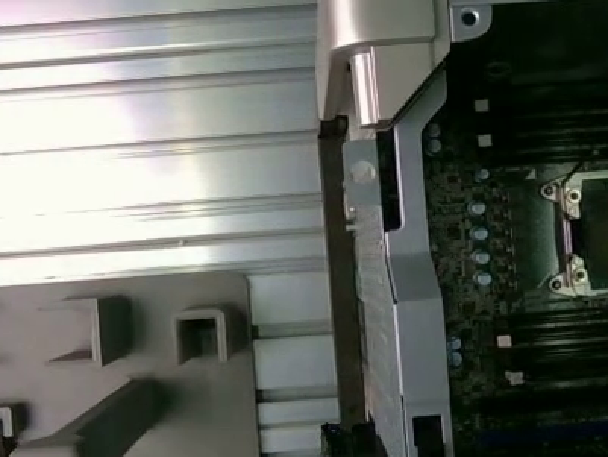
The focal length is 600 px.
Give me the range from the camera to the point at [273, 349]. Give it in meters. Roughly 0.369 metres.
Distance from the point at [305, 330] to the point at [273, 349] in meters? Roughly 0.023 metres.
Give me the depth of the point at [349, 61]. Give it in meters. Roughly 0.221 metres.
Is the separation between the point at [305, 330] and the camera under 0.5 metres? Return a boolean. True
